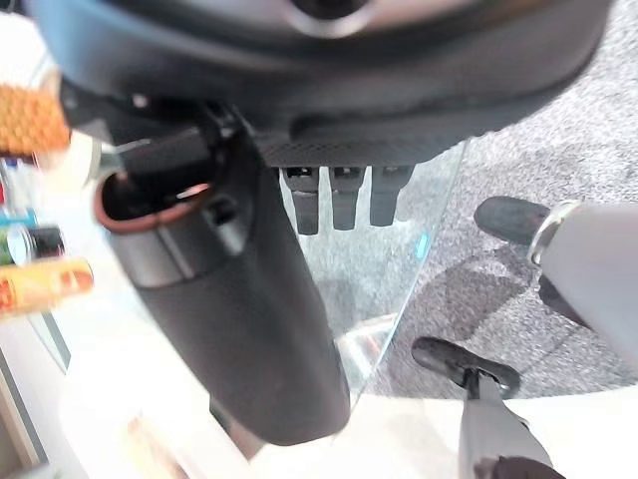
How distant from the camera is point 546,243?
256mm

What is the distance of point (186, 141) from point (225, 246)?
0.073 feet

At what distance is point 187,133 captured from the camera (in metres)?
0.059

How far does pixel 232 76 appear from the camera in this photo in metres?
0.051

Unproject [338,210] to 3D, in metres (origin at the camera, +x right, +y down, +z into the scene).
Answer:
(0.010, -0.018, 0.141)

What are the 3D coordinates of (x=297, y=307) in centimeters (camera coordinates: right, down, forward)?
(-0.5, 1.7, 8.4)

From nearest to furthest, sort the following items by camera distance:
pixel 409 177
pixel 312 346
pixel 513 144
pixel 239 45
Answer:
pixel 239 45 → pixel 312 346 → pixel 409 177 → pixel 513 144

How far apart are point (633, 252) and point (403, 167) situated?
16.5 centimetres

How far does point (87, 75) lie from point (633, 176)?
68.8cm

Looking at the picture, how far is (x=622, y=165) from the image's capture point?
47.7cm

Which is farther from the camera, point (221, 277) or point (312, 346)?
point (312, 346)

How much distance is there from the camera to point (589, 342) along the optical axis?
53.1cm

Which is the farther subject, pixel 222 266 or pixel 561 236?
pixel 561 236

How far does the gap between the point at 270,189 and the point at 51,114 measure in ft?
1.976

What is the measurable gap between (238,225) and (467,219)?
0.617 meters

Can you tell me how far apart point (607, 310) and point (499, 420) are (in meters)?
0.237

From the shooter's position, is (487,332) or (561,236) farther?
(487,332)

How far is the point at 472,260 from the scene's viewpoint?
1.967ft

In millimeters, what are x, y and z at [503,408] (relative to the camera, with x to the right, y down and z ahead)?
(283, 243, 457)

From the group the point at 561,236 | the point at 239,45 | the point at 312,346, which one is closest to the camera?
the point at 239,45

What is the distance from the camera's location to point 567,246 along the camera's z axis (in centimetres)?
22.4

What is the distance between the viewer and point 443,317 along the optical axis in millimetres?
637

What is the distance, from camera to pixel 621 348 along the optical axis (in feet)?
0.536
